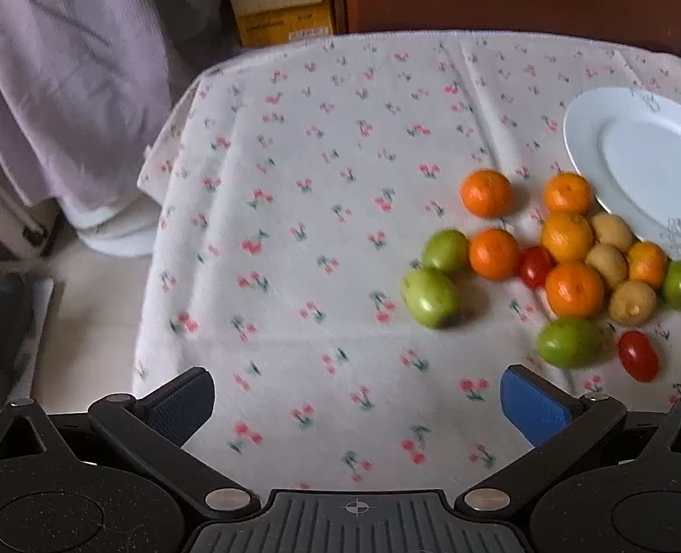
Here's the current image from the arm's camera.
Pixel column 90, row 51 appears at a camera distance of 41.8 centimeters.
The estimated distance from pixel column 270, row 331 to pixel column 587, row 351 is 16.5 centimeters.
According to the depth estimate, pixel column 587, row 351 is 19.4 centimeters from the camera.
